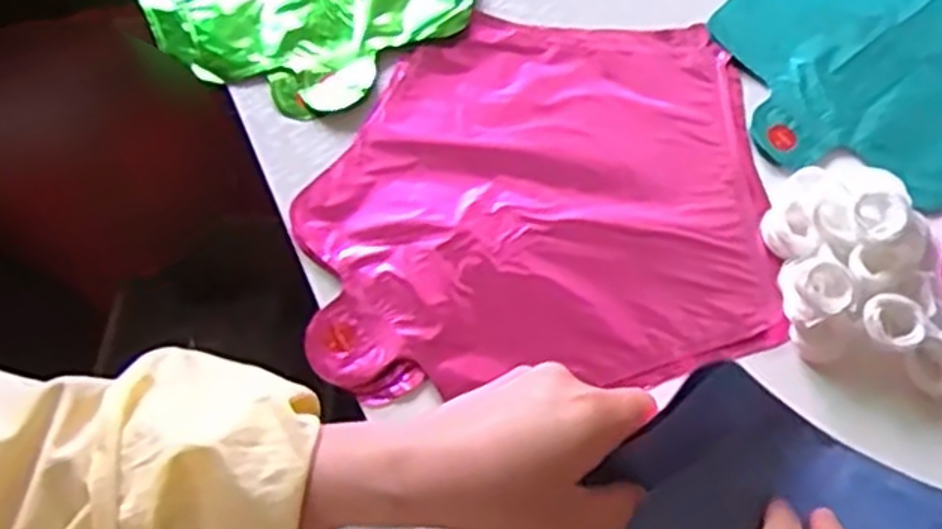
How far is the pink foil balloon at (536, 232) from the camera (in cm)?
46.5
